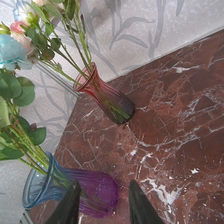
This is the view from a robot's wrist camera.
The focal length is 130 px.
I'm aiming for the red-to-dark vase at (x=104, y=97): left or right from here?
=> right
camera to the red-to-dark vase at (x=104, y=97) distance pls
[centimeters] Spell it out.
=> forty centimetres
